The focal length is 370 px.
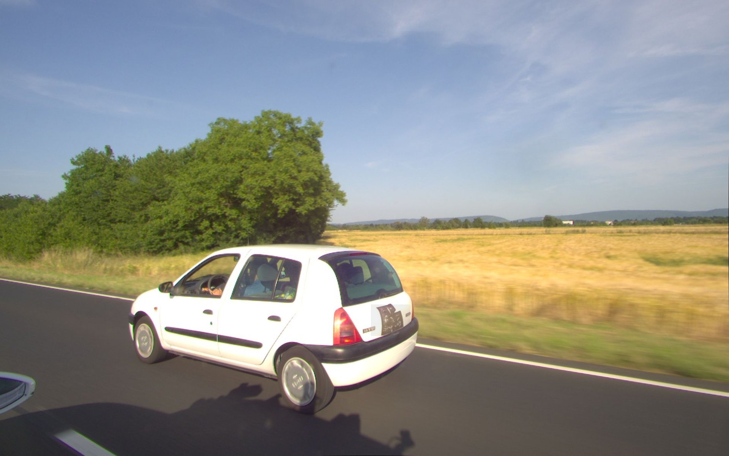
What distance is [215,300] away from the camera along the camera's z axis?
12.4 ft

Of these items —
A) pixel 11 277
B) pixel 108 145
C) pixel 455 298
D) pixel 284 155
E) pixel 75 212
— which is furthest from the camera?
pixel 108 145

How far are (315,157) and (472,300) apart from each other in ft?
62.3

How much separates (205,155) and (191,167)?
1417 millimetres

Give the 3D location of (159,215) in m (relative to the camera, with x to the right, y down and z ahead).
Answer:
(-15.71, -1.43, 28.49)

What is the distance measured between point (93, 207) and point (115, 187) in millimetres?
2455

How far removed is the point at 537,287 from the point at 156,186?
31882 millimetres

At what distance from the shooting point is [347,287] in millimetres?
4078

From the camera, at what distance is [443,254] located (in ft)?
78.4

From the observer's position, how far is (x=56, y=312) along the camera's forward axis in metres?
7.57

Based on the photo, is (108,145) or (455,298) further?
(108,145)

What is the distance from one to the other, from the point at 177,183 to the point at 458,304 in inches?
1105

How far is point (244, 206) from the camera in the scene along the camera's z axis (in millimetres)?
31424

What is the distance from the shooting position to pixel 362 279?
3024 millimetres

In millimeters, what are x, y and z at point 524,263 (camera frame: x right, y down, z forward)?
(7404, 1261, 17244)

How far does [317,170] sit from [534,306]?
19.5 metres

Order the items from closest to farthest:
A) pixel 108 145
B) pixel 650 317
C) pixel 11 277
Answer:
1. pixel 650 317
2. pixel 11 277
3. pixel 108 145

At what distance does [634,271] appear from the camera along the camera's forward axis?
49.7ft

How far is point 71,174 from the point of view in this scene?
37.0m

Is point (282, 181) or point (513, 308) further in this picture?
point (282, 181)

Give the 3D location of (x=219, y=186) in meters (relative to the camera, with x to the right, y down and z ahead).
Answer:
(-10.20, -3.26, 26.08)

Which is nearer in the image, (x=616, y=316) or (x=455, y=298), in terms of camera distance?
(x=616, y=316)

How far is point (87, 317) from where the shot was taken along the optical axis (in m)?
7.13
